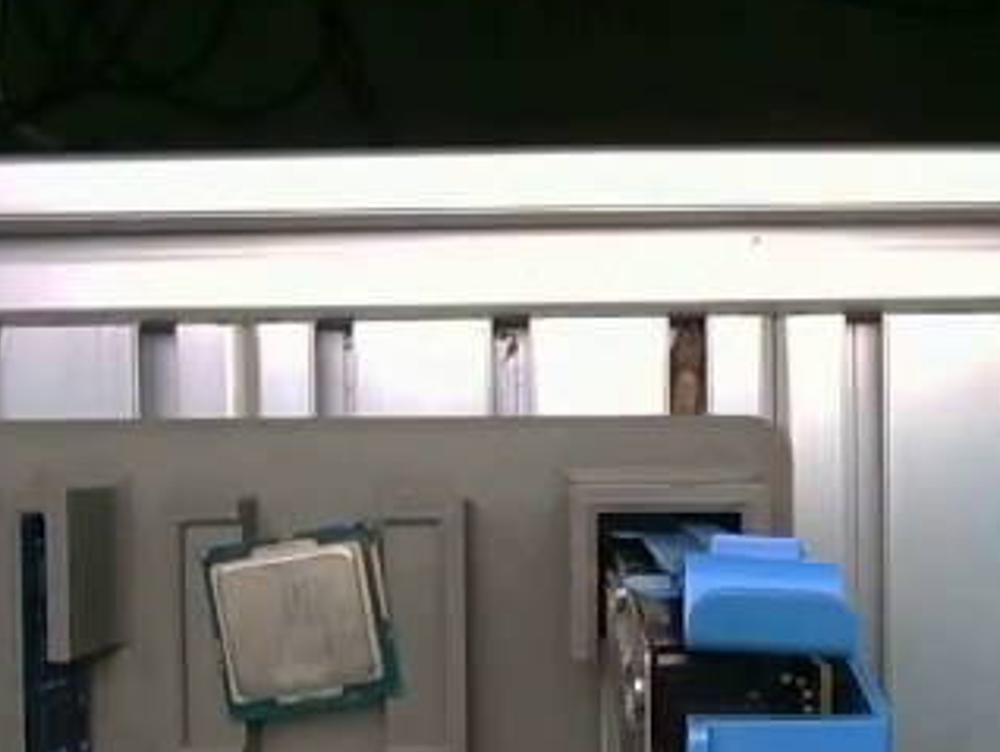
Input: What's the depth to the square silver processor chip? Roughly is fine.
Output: Close to 0.26 m.
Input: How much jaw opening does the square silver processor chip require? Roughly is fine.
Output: 0.03 m
